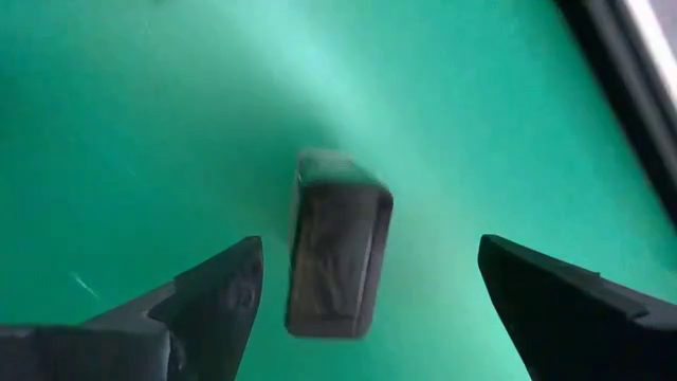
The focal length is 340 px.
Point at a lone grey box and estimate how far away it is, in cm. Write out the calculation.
Pixel: (336, 257)
Edges: (289, 240), (384, 252)
Span in the image = √((384 − 289)² + (252 − 240)²) = 96 px
Real span ≈ 3.3 cm
Depth = focal length × real span / span in the image = 340 × 3.3 / 96 = 11.7 cm
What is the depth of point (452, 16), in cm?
18.2
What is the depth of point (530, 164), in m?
0.210
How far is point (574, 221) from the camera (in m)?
0.225
